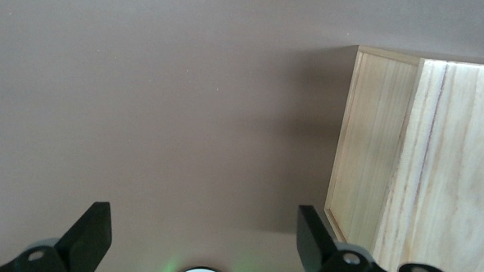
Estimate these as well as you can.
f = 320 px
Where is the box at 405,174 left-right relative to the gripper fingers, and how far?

Best guess: 9.8 in to the right.

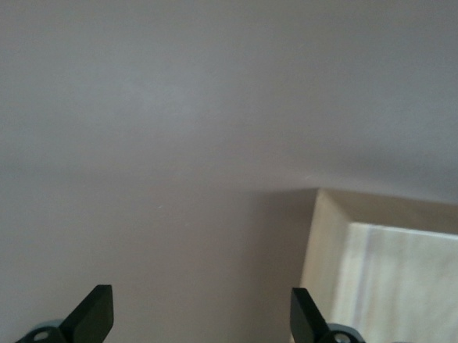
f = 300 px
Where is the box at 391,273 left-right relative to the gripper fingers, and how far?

Best guess: 8.9 in to the right.

